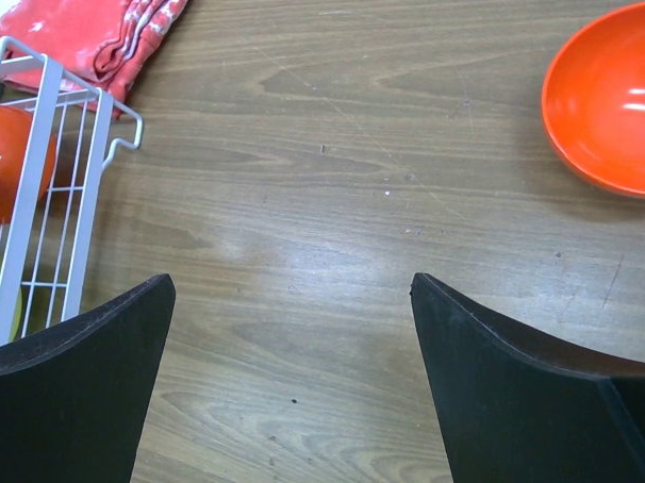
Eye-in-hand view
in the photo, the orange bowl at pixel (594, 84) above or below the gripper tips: above
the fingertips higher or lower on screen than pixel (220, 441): higher
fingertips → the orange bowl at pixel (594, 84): 9.4 inches
